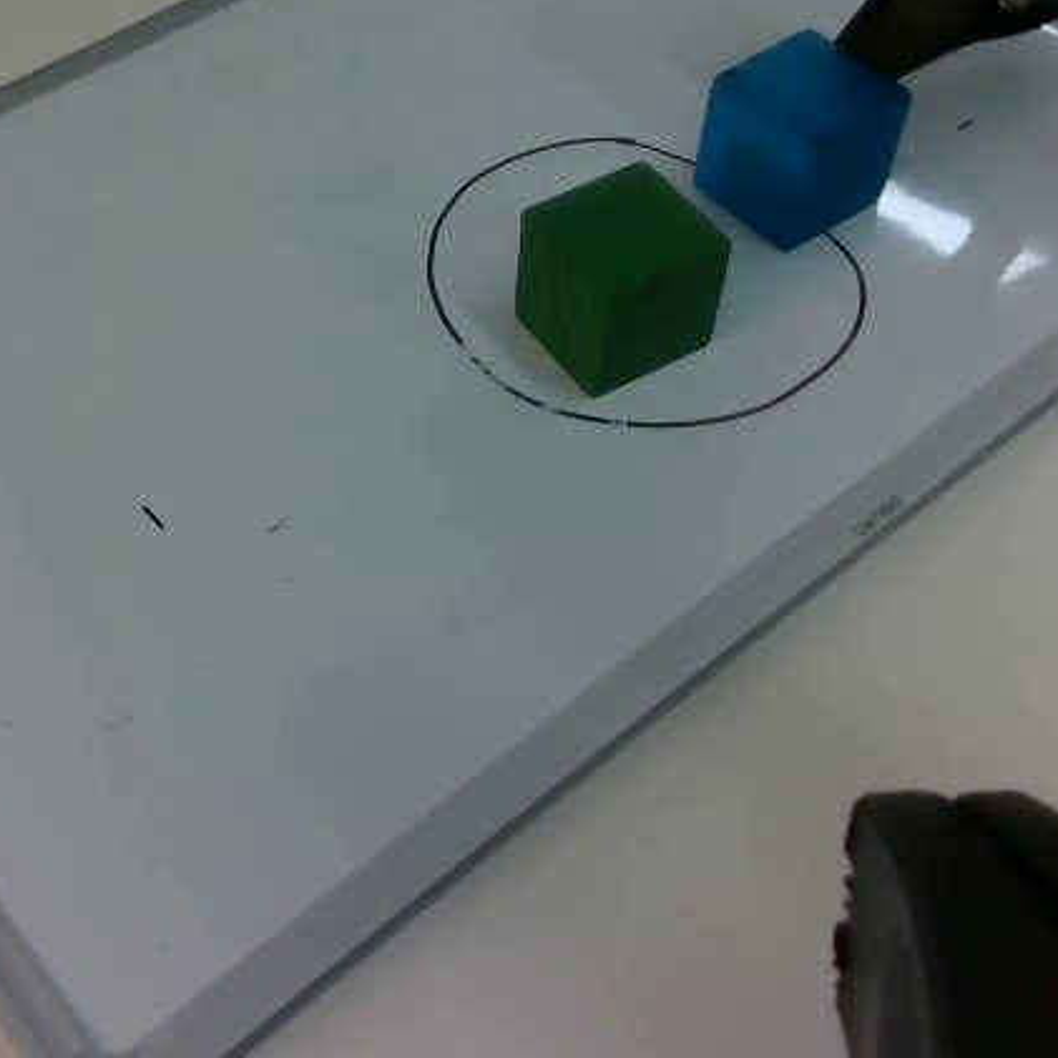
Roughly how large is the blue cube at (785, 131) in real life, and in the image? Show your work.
True size ~ 7.6 cm
Edges: (713, 86), (881, 192)
Size in the image = sqrt((881 - 713)**2 + (192 - 86)**2) = 199 px
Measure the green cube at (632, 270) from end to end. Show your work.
True size ~ 7.5 cm
Edges: (520, 321), (722, 231)
Size in the image = sqrt((722 - 520)**2 + (321 - 231)**2) = 221 px
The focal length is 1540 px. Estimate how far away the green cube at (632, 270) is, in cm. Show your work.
Distance = focal length * true size / size in the image = 1540 * 7.5 / 221 = 52.3 cm
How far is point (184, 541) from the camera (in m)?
0.496
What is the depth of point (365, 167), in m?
0.617
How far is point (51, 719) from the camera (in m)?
0.454
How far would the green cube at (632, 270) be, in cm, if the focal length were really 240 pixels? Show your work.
Distance = focal length * true size / size in the image = 240 * 7.5 / 221 = 8.1 cm
